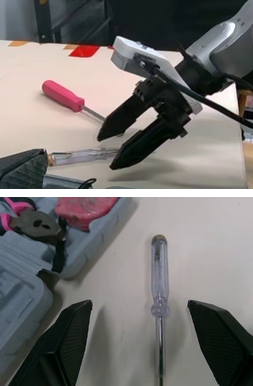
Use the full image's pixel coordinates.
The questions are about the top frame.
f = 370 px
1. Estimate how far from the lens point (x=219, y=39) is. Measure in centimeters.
38.3 cm
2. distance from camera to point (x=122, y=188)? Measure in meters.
0.355 m
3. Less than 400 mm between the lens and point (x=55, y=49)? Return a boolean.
False
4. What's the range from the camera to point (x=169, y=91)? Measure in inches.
14.3 in
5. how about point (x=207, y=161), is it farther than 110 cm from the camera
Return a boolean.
False
